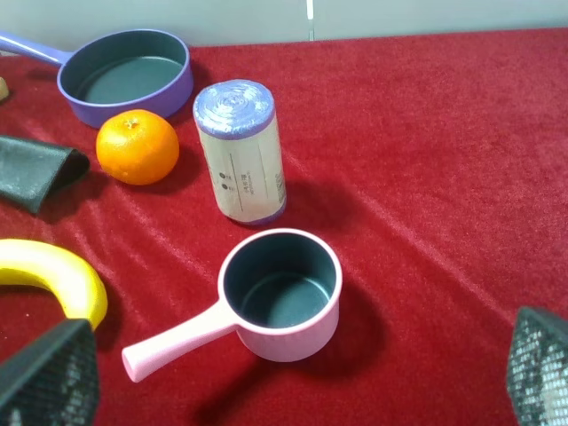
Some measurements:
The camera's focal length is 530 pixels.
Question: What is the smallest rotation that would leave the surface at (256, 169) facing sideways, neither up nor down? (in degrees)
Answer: 0 degrees.

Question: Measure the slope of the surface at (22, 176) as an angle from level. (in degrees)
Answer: 24 degrees.

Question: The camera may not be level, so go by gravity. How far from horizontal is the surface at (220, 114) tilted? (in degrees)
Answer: 4 degrees.

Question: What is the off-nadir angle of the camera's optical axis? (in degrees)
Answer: 41 degrees.

